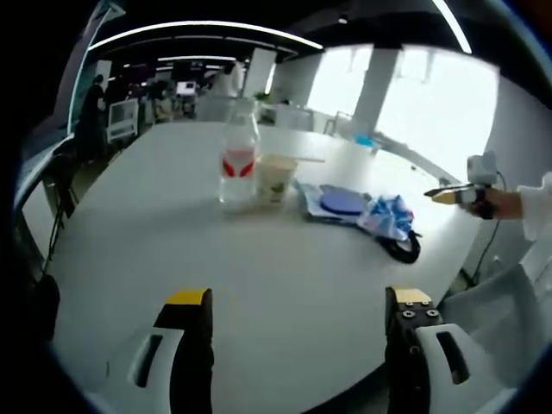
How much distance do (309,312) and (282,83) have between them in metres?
6.354

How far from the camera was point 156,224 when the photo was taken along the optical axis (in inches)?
8.66

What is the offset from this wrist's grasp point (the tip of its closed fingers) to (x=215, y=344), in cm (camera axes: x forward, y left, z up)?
(0.1, 7.0, -7.2)

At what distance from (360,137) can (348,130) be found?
0.174 metres

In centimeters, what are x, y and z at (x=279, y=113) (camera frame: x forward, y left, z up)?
(150.1, 12.2, 89.6)

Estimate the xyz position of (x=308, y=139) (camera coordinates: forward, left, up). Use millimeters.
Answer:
(962, -84, 402)

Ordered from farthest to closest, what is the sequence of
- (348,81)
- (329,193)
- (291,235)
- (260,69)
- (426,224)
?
(260,69)
(348,81)
(426,224)
(329,193)
(291,235)

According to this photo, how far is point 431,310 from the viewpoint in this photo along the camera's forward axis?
0.209 ft

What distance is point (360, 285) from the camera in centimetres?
22.6

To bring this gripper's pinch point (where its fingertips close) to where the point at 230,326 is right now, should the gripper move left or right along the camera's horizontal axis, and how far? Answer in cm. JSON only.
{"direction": "left", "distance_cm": 5.8}

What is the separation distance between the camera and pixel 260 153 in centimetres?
56.9

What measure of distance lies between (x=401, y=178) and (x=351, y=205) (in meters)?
0.638

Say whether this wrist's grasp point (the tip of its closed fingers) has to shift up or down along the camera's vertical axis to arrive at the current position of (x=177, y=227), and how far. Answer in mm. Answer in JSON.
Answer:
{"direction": "up", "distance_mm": 28}

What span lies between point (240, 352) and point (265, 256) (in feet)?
0.420

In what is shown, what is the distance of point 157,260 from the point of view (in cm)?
17.5

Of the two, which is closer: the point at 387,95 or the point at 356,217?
the point at 356,217

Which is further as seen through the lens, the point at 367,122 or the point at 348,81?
the point at 348,81

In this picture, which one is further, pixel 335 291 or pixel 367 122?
pixel 367 122

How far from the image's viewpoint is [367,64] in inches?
91.37

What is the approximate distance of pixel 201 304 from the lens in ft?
0.260

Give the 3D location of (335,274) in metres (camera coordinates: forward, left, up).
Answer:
(0.234, -0.056, -0.085)

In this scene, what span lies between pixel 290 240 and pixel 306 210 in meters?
0.097

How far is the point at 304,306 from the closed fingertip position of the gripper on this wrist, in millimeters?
83

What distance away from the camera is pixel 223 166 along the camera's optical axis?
0.801 ft

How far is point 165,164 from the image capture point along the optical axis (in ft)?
1.237

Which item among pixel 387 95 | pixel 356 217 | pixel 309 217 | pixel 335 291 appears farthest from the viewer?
pixel 387 95

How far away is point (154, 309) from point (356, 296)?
9.39 inches
